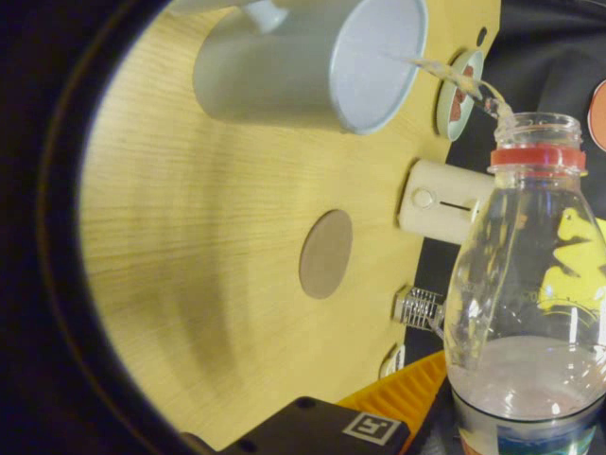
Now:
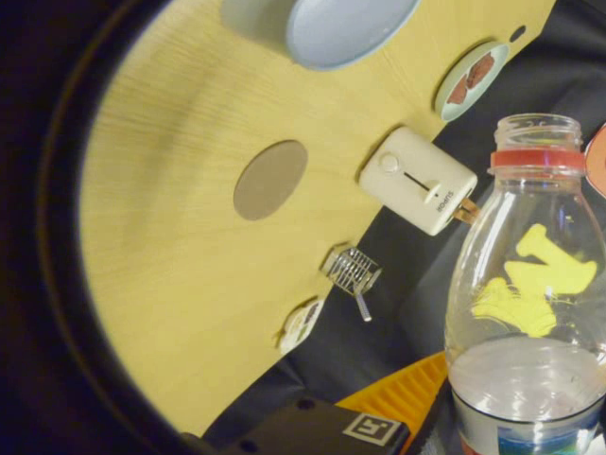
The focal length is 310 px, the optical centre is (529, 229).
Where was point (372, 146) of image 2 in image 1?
[400, 187]
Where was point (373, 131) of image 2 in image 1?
[395, 173]
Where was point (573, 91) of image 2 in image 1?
[554, 70]
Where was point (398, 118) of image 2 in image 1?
[412, 153]
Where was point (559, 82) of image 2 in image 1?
[538, 67]
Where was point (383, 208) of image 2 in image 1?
[426, 241]
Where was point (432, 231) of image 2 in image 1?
hidden
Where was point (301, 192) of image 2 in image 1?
[356, 254]
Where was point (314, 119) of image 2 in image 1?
[343, 182]
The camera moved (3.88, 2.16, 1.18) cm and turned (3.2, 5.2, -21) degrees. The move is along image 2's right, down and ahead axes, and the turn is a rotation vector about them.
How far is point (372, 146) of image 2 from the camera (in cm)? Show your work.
In image 1: (400, 187)
Lens distortion: too large to triangulate
Depth by eye ≈ 41.9 cm
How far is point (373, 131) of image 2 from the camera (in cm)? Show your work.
In image 1: (395, 173)
Lens distortion: too large to triangulate
Depth by eye ≈ 38.3 cm
